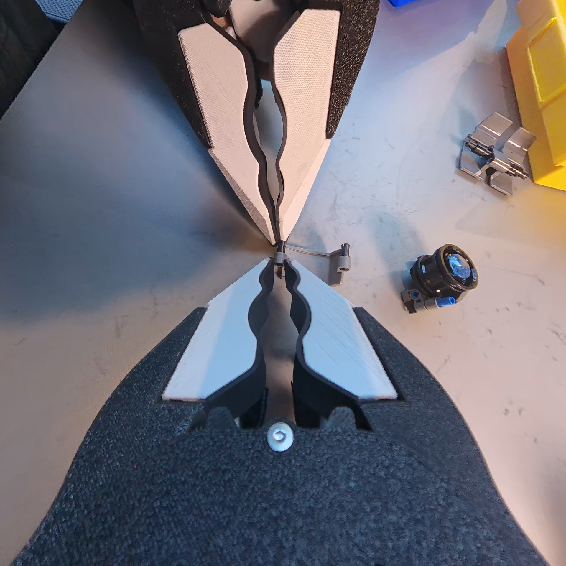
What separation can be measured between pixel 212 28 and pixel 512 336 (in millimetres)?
261

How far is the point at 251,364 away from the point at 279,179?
0.096 m

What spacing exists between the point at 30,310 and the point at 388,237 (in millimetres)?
224

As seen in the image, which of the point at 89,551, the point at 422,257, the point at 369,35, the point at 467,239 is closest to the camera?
the point at 89,551

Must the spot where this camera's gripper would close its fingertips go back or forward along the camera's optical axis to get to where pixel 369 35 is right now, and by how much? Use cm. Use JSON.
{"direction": "back", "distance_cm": 6.3}

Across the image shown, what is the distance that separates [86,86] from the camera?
159mm

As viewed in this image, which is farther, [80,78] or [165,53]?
[80,78]

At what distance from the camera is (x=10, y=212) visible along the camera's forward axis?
0.132 metres

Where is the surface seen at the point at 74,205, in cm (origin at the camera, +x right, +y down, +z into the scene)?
(-12.3, -4.5, 14.0)

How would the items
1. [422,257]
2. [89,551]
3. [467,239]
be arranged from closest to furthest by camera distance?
[89,551] → [422,257] → [467,239]

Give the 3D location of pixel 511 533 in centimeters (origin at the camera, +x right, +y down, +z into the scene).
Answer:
(4.1, 4.5, 4.2)

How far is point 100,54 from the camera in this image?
6.55 inches

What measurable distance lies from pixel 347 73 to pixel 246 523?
0.142 meters

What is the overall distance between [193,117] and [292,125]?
0.046m

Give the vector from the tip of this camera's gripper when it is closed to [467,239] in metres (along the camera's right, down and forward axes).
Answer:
(0.151, -0.022, 0.043)

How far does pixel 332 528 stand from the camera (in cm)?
4.0

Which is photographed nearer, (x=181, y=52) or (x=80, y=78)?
(x=181, y=52)

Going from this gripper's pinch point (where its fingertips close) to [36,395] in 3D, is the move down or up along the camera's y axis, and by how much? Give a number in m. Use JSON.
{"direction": "down", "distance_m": 0.069}

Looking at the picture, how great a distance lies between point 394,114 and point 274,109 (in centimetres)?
11.0

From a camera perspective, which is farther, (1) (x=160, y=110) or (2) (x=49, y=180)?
(1) (x=160, y=110)

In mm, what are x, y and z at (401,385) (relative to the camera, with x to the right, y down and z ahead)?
(33, 29, 66)

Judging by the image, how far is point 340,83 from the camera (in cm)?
9.8

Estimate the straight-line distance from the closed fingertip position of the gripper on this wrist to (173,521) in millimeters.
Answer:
126

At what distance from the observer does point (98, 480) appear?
48 mm

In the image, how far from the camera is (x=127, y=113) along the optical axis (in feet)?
0.526

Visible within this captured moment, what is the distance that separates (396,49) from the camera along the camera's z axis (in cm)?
23.5

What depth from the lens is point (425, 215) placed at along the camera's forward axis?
19.2 cm
